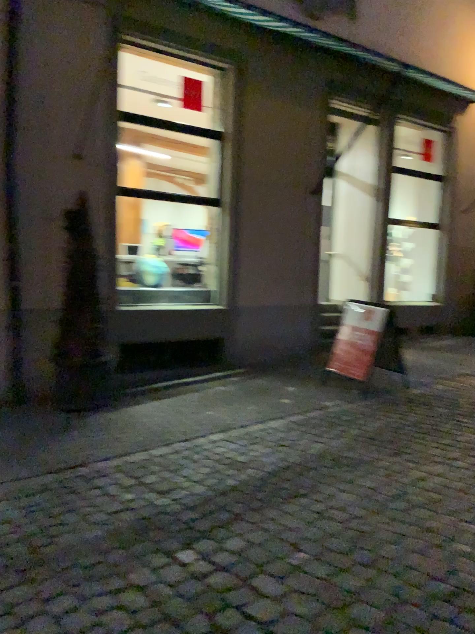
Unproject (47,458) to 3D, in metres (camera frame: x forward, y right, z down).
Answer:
(4.11, -1.48, 1.16)

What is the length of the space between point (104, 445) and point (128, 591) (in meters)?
2.08

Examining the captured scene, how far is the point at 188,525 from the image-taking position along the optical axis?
298cm

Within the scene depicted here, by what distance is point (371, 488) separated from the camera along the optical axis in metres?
3.36

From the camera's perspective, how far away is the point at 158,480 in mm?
3637

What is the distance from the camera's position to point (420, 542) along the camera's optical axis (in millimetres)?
2658

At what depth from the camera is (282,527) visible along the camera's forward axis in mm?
2896

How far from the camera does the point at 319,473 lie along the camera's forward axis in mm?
3660

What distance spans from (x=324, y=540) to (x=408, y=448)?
1617mm

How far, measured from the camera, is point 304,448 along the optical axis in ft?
13.7

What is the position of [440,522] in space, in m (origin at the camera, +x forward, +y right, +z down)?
(2.86, 1.11, 1.16)

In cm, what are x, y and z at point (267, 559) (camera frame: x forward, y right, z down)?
(258, 15, 122)

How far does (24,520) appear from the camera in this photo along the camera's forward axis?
312cm

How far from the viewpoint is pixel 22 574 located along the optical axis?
253cm
